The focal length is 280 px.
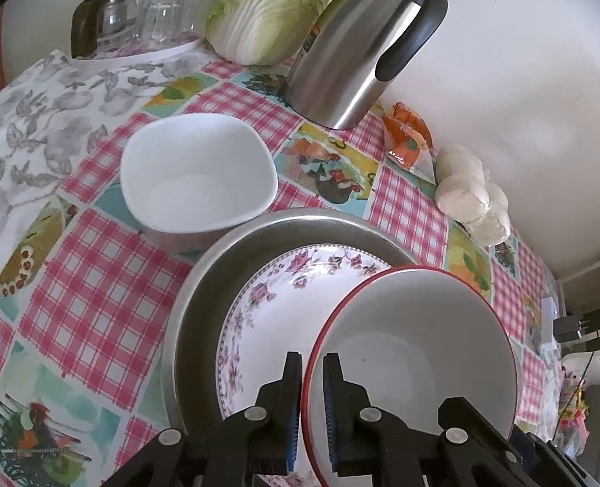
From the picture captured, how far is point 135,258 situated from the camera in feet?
0.62

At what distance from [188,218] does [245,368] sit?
5.12 inches

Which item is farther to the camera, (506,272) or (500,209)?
(506,272)

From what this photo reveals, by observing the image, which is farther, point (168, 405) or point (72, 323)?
point (72, 323)

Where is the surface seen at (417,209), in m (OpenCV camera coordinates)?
(0.151, -0.047, 0.341)

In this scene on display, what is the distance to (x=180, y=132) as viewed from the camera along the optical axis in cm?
19.6

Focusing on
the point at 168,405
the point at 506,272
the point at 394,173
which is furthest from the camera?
the point at 506,272

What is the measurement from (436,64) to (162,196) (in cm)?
47.3

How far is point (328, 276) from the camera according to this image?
0.20 metres

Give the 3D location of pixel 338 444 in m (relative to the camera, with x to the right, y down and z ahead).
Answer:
(0.010, 0.054, 0.060)

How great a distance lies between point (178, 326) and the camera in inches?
5.00

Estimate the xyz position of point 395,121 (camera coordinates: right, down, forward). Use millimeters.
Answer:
(135, -183, 365)

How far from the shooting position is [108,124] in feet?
0.75

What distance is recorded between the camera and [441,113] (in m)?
0.44

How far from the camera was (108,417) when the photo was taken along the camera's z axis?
0.427 feet

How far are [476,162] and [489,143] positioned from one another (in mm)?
147

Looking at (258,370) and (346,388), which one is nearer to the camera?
(346,388)

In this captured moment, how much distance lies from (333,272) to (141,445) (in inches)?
7.49

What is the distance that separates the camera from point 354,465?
55 mm

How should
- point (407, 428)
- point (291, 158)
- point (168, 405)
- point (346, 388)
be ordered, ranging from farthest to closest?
point (291, 158) → point (168, 405) → point (346, 388) → point (407, 428)

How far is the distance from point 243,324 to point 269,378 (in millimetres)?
39

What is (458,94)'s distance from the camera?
1.303 feet

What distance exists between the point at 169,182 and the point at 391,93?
16.73 inches
